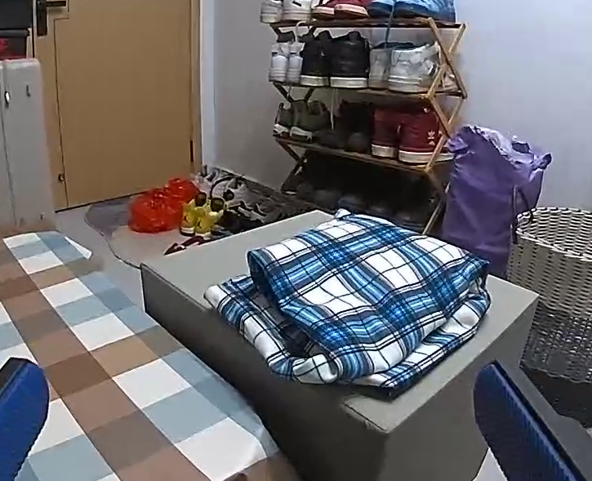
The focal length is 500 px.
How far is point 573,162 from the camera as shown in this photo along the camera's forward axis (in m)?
1.33

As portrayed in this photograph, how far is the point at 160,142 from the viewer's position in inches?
89.99

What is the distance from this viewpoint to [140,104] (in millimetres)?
2156

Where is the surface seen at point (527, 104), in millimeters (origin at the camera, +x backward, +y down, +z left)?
(-1399, -400, -706)

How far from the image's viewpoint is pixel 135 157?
7.305 feet

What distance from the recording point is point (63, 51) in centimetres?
182.6

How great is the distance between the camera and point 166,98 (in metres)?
2.23

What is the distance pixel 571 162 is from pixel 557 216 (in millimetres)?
405

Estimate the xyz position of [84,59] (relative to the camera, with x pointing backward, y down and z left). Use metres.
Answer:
(-1.906, -0.754, 0.876)

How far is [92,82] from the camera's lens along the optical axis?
1.97 meters

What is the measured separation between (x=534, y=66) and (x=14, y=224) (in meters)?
1.74

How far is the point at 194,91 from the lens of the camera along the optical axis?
231.9 centimetres

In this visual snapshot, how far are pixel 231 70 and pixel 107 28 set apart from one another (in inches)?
27.04

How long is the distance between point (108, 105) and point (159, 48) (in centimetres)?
35.2

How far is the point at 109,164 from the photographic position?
2150mm

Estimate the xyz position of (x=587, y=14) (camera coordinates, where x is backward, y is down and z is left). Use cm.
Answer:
(-118.3, -62.7, -84.8)
